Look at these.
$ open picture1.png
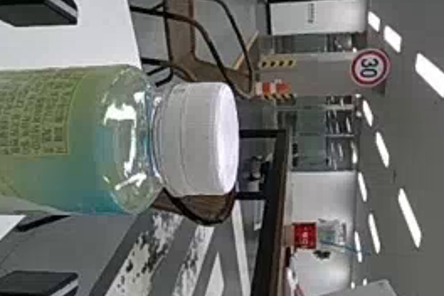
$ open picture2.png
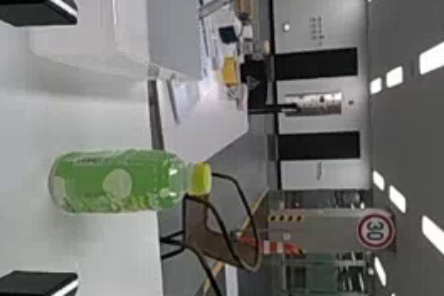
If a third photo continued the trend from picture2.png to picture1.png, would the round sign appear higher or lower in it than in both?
higher

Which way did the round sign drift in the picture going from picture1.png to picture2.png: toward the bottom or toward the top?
toward the bottom

